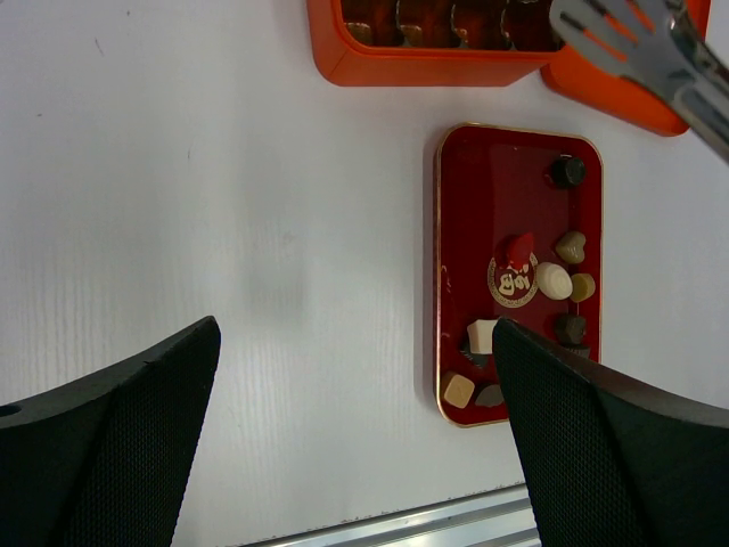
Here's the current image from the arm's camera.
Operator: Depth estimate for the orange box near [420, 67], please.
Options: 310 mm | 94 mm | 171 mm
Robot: 310 mm
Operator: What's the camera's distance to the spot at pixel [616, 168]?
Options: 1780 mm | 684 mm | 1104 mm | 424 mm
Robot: 424 mm
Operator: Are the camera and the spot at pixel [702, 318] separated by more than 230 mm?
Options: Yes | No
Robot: Yes
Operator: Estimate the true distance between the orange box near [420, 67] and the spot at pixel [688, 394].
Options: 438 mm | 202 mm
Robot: 438 mm
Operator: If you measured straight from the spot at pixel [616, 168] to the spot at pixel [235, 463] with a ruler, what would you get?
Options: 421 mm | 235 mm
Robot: 421 mm
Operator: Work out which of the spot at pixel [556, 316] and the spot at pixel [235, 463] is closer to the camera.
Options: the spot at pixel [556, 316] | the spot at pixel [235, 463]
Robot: the spot at pixel [235, 463]
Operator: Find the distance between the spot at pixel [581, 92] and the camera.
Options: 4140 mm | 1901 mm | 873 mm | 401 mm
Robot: 401 mm
